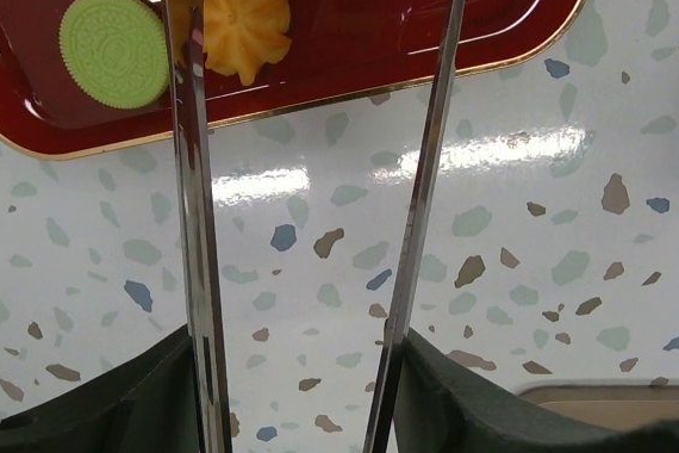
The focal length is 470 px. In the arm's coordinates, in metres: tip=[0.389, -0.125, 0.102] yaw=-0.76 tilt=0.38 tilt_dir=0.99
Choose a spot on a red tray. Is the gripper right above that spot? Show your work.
Red tray: at (366, 14)
Going straight down, the gripper lands at: (318, 217)
Offset right in the image ≈ 0.019 m
Offset up in the image ≈ 0.089 m
Image right, in the arm's axes = (cos(yaw), sin(yaw)) = (cos(-0.76), sin(-0.76)) = (0.725, -0.689)
Image up, in the arm's axes = (-sin(yaw), cos(yaw)) = (0.689, 0.725)
Move = offset right × image right + offset up × image up = 0.019 × (0.725, -0.689) + 0.089 × (0.689, 0.725) = (0.075, 0.051) m
New position = tip + move = (0.389, -0.125) + (0.075, 0.051) = (0.464, -0.074) m
Length of the move = √(0.075² + 0.051²) = 0.091 m
Lined up (within 0.02 m)? 0.091 ≥ 0.02, so no
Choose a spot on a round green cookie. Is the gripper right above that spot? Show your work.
Round green cookie: at (111, 32)
Going straight down, the gripper lands at: (318, 217)
Offset right in the image ≈ -0.081 m
Offset up in the image ≈ 0.082 m
Image right, in the arm's axes = (cos(yaw), sin(yaw)) = (cos(-0.76), sin(-0.76)) = (0.725, -0.689)
Image up, in the arm's axes = (-sin(yaw), cos(yaw)) = (0.689, 0.725)
Move = offset right × image right + offset up × image up = -0.081 × (0.725, -0.689) + 0.082 × (0.689, 0.725) = (-0.002, 0.115) m
New position = tip + move = (0.389, -0.125) + (-0.002, 0.115) = (0.387, -0.010) m
Length of the move = √((-0.002)² + 0.115²) = 0.115 m
Lined up (within 0.02 m)? 0.115 ≥ 0.02, so no
